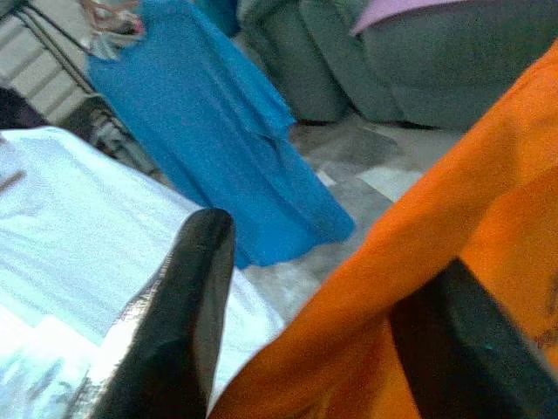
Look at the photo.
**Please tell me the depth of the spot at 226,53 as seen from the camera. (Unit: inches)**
27.3

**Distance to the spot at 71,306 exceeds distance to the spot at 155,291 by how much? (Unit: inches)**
24.2

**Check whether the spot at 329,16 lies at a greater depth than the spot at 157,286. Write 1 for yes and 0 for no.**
1

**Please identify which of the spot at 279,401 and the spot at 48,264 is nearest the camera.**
spot at 279,401

